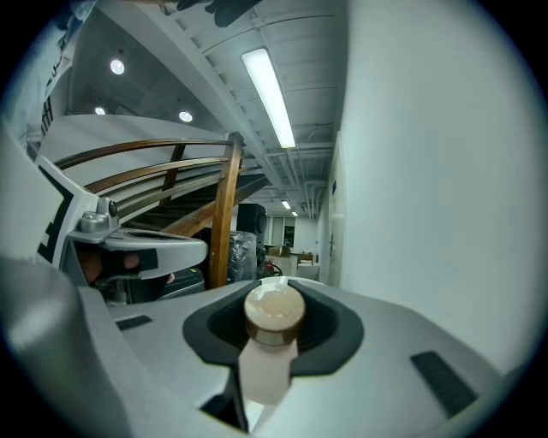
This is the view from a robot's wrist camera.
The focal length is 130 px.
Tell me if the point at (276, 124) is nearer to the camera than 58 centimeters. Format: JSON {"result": false}
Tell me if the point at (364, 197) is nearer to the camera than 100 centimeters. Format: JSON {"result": true}
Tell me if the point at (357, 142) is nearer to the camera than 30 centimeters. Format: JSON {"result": false}
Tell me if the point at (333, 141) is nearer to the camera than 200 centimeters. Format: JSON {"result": true}
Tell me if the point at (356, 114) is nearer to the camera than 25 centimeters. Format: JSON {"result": false}
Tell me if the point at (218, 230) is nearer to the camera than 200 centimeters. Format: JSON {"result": true}
